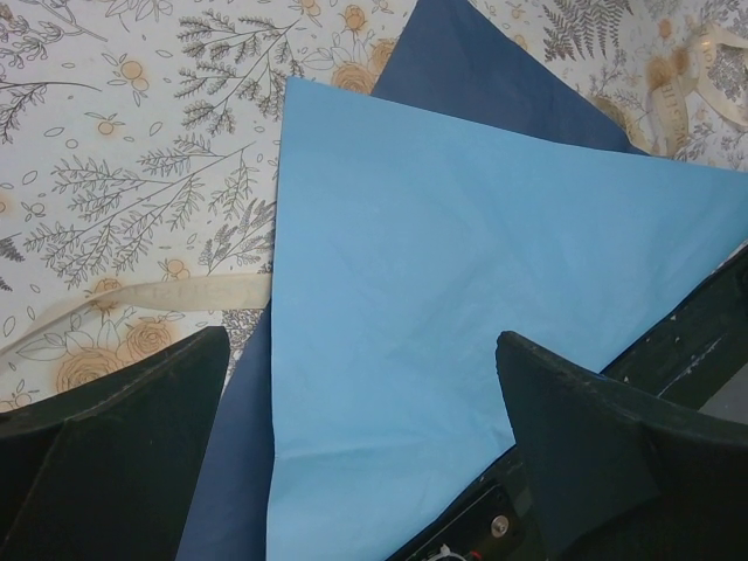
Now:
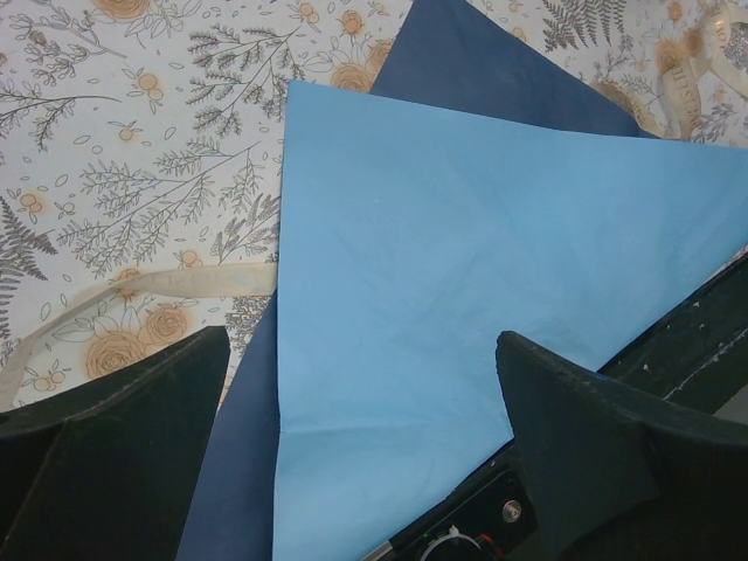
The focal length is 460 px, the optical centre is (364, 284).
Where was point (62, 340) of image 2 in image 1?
[29, 358]
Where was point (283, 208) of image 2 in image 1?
[278, 214]
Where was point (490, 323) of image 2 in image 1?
[485, 337]
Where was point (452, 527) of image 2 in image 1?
[444, 546]
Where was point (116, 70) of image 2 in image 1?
[95, 55]
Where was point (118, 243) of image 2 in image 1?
[95, 250]
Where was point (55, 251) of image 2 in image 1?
[21, 258]
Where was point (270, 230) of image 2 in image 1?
[264, 239]
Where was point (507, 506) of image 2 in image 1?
[496, 521]
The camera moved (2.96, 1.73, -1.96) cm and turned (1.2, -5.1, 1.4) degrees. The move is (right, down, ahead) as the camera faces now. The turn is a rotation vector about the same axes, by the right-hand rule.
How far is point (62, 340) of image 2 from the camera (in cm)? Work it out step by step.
Same point in image 1: (29, 358)
Lens distortion: small
Corrected for the turn = (29, 358) rotated by (-1.2, 5.1, -1.4) degrees = (89, 371)
Shift in y = 371 - 340 = 31 px
Pixels from centre = 371 - 284 = 87 px
Depth = (focal length * move down - pixels from centre * move ahead) / shift = (460 * 1.73 - 87 * (-1.96)) / 31 = (795.8 - (-170.52)) / 31 = 966.32 / 31 = 31.2 cm
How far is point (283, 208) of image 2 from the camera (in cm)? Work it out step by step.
Same point in image 1: (278, 214)
Lens distortion: small
Corrected for the turn = (278, 214) rotated by (-1.2, 5.1, -1.4) degrees = (318, 226)
Shift in x = 318 - 283 = 35 px
Pixels from centre = 318 - 364 = -46 px
Depth = (focal length * move right - pixels from centre * move ahead) / shift = (460 * 2.96 - (-46) * (-1.96)) / 35 = (1361.6 - 90.16) / 35 = 1271.44 / 35 = 36.3 cm
